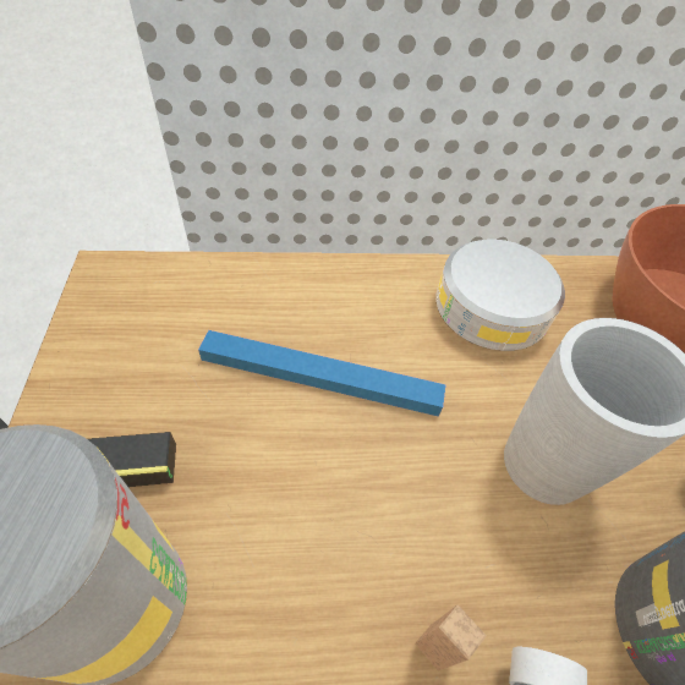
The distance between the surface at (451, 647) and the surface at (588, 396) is 0.12 m.
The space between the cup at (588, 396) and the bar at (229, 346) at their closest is 0.04 m.
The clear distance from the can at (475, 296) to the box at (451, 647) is 0.18 m.
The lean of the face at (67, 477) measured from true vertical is 90 deg.
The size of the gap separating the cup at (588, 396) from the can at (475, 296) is 0.05 m.
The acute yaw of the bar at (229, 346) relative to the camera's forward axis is 81 deg.
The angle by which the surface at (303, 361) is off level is 0 deg.
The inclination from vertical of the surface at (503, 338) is 0 deg.
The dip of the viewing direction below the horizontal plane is 52 deg.
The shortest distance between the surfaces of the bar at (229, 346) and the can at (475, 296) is 0.05 m.
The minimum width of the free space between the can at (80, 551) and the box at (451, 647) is 0.11 m.
